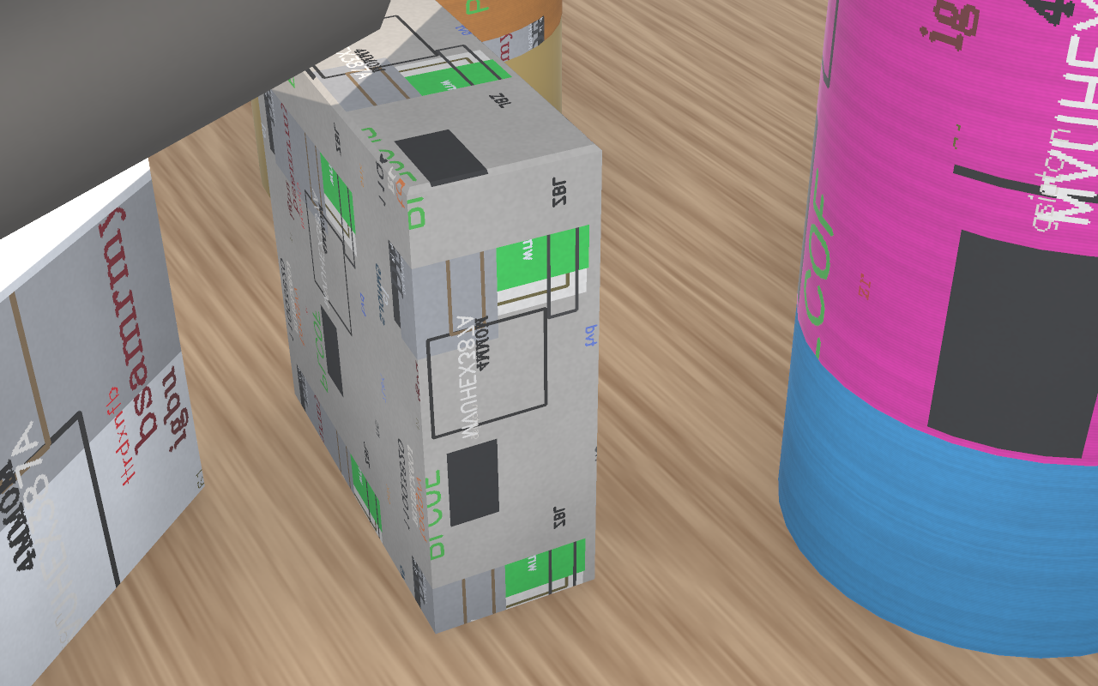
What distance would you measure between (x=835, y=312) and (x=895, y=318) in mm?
14

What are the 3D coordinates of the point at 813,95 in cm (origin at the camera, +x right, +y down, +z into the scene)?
(7.2, -6.8, 41.6)

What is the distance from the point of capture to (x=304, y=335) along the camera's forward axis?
282 mm

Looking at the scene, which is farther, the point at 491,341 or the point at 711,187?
the point at 711,187

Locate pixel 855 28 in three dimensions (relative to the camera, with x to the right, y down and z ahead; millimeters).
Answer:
(43, -44, 213)

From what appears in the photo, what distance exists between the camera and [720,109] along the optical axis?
16.11 inches

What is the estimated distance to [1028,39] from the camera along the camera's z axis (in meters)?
0.190

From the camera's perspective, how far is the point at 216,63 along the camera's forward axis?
0.404 ft

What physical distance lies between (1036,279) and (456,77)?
90mm

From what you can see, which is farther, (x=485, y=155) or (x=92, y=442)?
(x=92, y=442)

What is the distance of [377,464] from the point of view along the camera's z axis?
0.837ft

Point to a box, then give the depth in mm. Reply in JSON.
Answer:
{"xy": [444, 306], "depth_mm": 215}

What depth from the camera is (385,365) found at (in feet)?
0.768

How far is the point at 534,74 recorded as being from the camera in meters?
0.349

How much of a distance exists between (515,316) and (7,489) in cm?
7.9

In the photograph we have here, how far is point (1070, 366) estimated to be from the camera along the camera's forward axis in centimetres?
21.3

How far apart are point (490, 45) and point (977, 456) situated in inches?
6.15

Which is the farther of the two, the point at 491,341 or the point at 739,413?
the point at 739,413
